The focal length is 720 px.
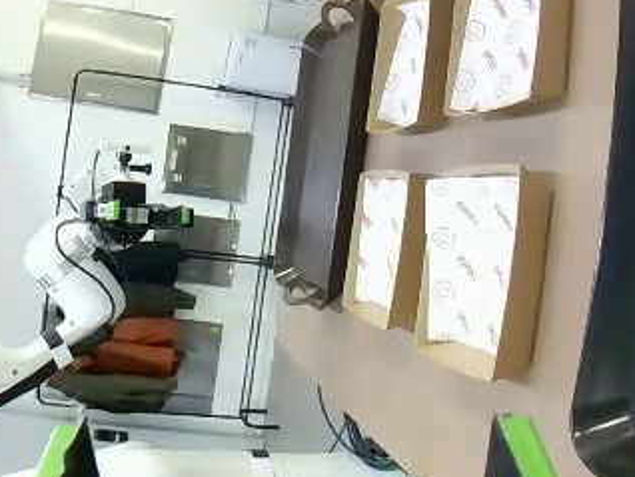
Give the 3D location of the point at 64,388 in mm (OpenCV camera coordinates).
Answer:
(-1402, 841, 3820)

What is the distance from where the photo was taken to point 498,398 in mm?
504

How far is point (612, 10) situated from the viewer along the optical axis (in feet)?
1.375

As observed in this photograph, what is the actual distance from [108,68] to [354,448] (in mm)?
3764

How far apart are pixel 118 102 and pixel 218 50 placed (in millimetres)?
705

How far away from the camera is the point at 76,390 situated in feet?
12.665

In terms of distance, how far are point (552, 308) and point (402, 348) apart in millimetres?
241

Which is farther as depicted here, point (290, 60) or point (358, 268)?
point (290, 60)

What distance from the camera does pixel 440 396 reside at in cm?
58.8

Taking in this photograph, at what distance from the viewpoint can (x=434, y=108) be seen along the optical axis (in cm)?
64.4

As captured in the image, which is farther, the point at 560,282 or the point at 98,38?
the point at 98,38

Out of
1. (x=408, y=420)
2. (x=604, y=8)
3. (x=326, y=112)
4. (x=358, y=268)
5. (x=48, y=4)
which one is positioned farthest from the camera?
(x=48, y=4)

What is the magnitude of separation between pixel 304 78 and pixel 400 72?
452 mm

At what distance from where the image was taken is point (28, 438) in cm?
410.2

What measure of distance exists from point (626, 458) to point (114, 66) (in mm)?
4338

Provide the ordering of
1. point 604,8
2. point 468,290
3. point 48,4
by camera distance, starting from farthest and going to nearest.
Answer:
point 48,4 → point 468,290 → point 604,8

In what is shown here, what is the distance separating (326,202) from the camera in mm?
942

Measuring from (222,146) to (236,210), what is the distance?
0.406m

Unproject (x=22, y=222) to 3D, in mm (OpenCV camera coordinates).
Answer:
(-1783, -96, 4152)

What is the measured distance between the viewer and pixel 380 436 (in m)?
0.695

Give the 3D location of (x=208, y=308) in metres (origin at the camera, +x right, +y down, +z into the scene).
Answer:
(-0.653, 0.422, 4.317)

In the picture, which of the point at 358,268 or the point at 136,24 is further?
the point at 136,24

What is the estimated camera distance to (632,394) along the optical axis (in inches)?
14.22
